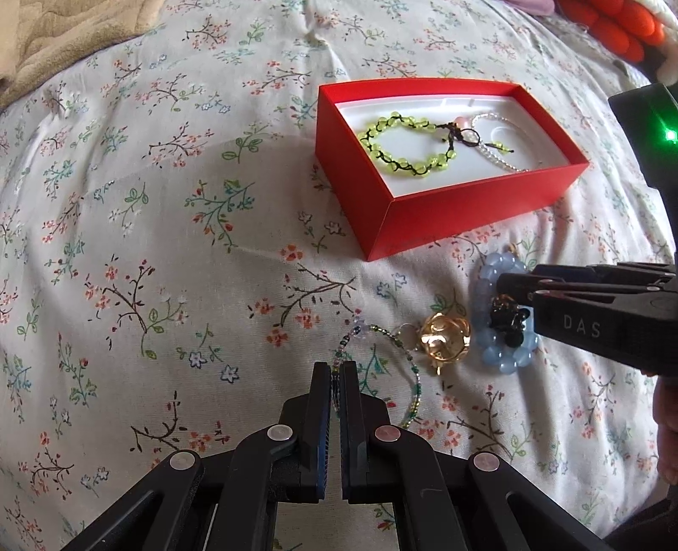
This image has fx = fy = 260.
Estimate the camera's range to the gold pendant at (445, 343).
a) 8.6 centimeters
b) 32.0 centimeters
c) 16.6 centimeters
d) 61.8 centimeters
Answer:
c
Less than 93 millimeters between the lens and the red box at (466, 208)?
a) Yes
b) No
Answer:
b
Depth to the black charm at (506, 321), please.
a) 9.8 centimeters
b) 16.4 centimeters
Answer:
b
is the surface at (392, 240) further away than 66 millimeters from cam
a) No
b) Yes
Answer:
b
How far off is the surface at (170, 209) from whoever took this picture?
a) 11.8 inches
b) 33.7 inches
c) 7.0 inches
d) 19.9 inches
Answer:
c
